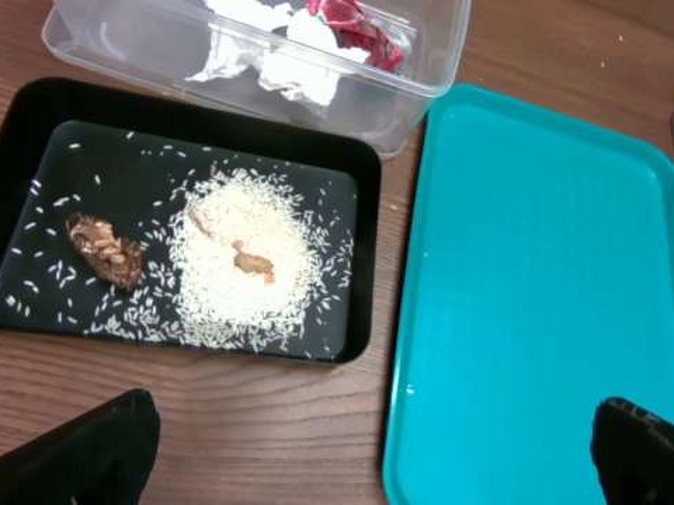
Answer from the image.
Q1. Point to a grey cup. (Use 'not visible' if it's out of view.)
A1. not visible

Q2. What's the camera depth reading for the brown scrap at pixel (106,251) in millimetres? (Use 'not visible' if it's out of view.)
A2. 325 mm

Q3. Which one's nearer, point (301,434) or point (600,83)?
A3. point (301,434)

